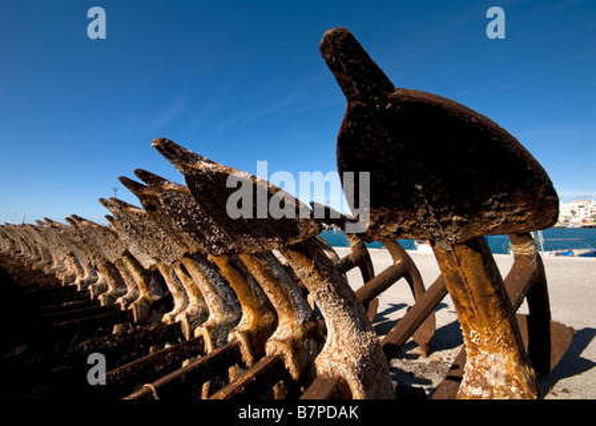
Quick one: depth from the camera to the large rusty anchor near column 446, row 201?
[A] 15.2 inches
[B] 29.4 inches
B
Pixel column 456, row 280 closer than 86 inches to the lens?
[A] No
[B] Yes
B
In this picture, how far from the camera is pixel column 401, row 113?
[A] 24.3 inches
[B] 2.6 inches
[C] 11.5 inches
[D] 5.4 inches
A
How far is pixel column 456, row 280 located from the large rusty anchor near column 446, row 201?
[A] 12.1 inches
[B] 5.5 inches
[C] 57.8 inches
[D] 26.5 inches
A
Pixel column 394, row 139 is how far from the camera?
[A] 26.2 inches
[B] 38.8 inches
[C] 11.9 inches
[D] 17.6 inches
A
